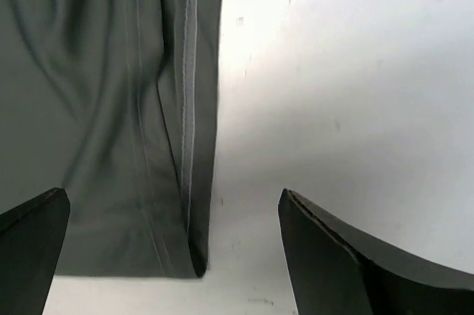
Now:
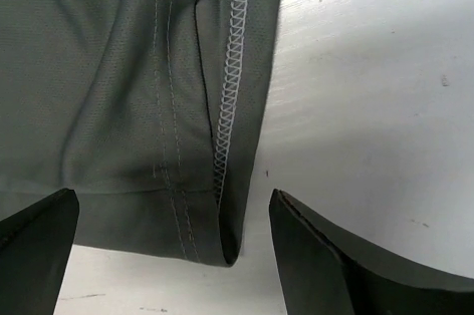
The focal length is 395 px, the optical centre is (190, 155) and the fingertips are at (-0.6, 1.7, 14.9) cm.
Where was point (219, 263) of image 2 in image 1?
[192, 277]
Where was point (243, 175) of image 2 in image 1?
[203, 205]
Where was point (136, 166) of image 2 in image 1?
[119, 206]
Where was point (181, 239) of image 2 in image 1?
[160, 260]
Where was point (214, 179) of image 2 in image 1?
[182, 209]
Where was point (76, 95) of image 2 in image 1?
[69, 155]
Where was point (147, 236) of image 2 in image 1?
[132, 261]
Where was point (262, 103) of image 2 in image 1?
[212, 150]
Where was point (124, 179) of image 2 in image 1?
[109, 217]
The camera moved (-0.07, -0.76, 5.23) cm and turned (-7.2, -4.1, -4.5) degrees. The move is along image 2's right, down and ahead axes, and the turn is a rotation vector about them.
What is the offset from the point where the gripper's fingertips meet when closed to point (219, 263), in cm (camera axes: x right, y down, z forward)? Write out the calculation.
Same point in image 1: (192, 277)
Lens distortion: small
With the camera's turn undone = (192, 277) rotated by (7.2, 4.1, 4.5) degrees = (212, 225)
Shift in y = 225 - 263 = -38 px
Pixels from centre = 225 - 155 = 70 px
Depth = (focal length × move down - pixels from centre × move ahead) / shift = (395 × (-0.76) - 70 × 5.23) / (-38) = (-300.2 - 366.1) / (-38) = -666.3 / (-38) = 17.5 cm
Right of the camera = (x - centre x) × depth / focal length = (219 - 190) × 17.5 / 395 = 1.3 cm
Down from the camera = (y - centre y) × depth / focal length = (263 - 155) × 17.5 / 395 = 4.8 cm
Offset = (right, down, depth) - fingertips = (1.3, 4.8, 17.5) - (-0.6, 1.7, 14.9) = (1.9, 3.1, 2.6) cm
If I closed now, would that point be between the fingertips? no
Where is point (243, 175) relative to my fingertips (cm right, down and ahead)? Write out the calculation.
Same point in image 1: (203, 205)
Lens distortion: small
With the camera's turn undone = (203, 205) rotated by (7.2, 4.1, 4.5) degrees = (229, 157)
Shift in y = 157 - 175 = -18 px
Pixels from centre = 157 - 155 = 2 px
Depth = (focal length × move down - pixels from centre × move ahead) / shift = (395 × (-0.76) - 2 × 5.23) / (-18) = (-300.2 - 10.46) / (-18) = -310.66 / (-18) = 17.3 cm
Right of the camera = (x - centre x) × depth / focal length = (243 - 190) × 17.3 / 395 = 2.3 cm
Down from the camera = (y - centre y) × depth / focal length = (175 - 155) × 17.3 / 395 = 0.9 cm
Offset = (right, down, depth) - fingertips = (2.3, 0.9, 17.3) - (-0.6, 1.7, 14.9) = (2.9, -0.8, 2.4) cm
If I closed now, would that point be between the fingertips? no
